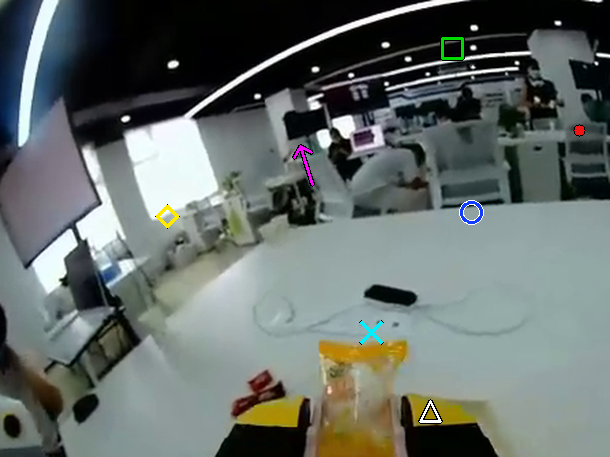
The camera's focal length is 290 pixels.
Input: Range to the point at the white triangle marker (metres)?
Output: Roughly 0.08 m from the viewpoint.
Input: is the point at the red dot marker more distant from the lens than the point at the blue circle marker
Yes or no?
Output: Yes.
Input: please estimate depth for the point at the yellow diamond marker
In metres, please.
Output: Looks like 4.86 m.
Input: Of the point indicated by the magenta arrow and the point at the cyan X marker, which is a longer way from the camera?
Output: The point indicated by the magenta arrow is farther.
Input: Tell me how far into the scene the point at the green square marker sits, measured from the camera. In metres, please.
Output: It's about 4.45 m away.
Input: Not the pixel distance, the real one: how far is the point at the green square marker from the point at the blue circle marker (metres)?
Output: The distance is about 5.62 m.
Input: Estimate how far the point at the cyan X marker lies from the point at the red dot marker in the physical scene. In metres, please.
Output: About 2.75 m apart.
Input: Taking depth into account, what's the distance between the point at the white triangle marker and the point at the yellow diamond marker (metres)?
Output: ~5.44 m
